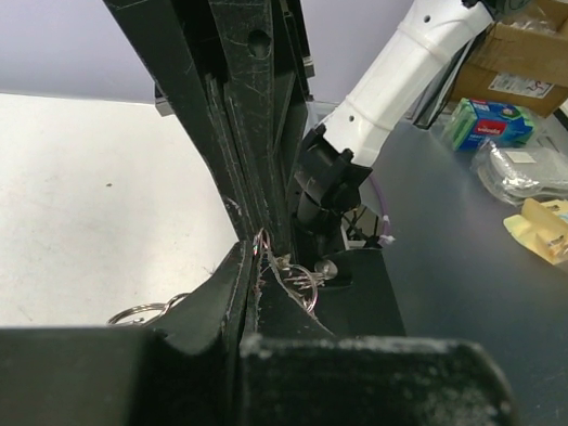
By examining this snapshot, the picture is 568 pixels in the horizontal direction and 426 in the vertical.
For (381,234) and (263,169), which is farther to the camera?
(381,234)

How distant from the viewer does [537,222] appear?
647 mm

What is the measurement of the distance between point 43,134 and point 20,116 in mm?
58

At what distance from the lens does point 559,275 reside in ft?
2.053

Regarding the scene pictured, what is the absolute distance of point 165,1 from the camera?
5.11 inches

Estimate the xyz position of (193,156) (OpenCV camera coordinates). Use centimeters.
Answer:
(-13.8, -8.6, 64.2)

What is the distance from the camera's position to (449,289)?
0.572 meters

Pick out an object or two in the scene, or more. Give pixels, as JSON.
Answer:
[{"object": "rings", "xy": [296, 279]}]

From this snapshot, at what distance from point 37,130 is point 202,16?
0.585 meters

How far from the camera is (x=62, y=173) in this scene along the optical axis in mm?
572

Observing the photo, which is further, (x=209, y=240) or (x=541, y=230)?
(x=541, y=230)

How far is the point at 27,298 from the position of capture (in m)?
0.452

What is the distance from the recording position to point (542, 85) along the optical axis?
86.9 centimetres

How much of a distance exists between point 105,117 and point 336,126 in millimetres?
396

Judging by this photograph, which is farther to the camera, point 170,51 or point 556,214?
point 556,214

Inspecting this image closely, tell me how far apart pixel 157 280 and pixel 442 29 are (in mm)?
404

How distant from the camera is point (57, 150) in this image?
0.598 meters

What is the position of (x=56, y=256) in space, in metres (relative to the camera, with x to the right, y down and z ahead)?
(-0.268, 0.051, 0.491)
